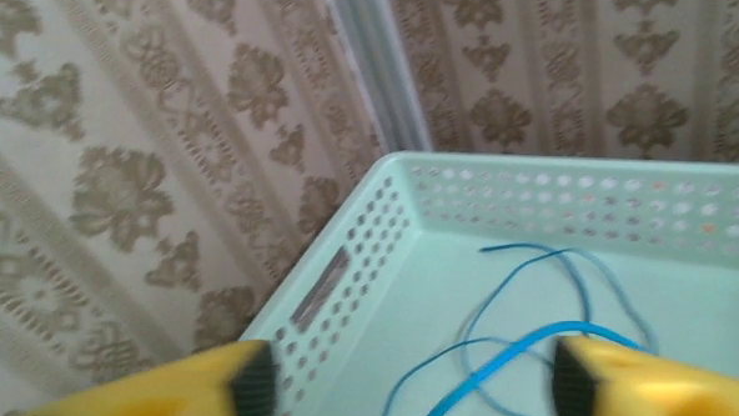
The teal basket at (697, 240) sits 29.7 centimetres from the gripper's fingertips.
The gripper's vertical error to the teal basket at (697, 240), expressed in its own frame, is 10.3 centimetres down.
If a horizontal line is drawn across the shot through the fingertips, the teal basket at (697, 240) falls above it.
